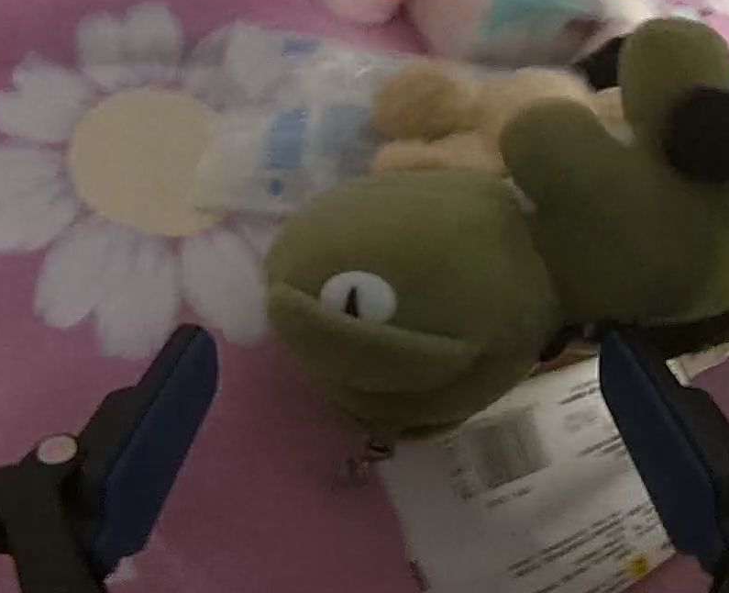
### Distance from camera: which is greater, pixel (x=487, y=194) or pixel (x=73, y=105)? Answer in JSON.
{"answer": "pixel (x=73, y=105)"}

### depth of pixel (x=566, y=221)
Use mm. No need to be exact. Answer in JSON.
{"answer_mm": 108}

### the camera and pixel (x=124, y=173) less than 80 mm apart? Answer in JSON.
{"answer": false}

